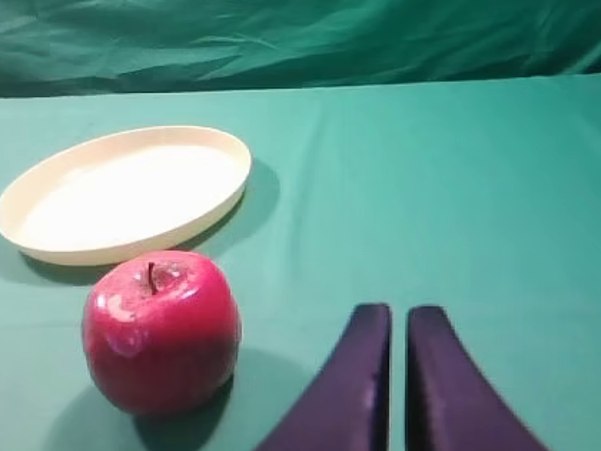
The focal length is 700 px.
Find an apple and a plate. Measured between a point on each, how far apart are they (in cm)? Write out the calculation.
Apple: pixel (160, 331), depth ~ 32.8 cm
Plate: pixel (122, 192), depth ~ 56.7 cm
Gap across the image ~ 12.1 cm
Depth gap = 56.7 - 32.8 = 23.9 cm
Distance = sqrt(gap across the image**2 + depth gap**2) = sqrt(12.1**2 + 23.9**2) = 26.8 cm
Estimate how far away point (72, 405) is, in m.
0.378
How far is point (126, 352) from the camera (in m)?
0.325
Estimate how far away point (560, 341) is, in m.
0.390
